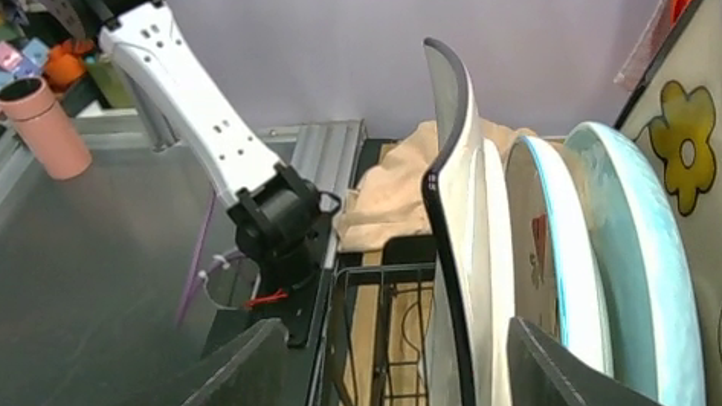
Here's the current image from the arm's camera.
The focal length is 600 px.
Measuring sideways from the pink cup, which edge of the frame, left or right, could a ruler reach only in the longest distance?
right

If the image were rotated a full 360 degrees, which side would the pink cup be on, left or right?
left

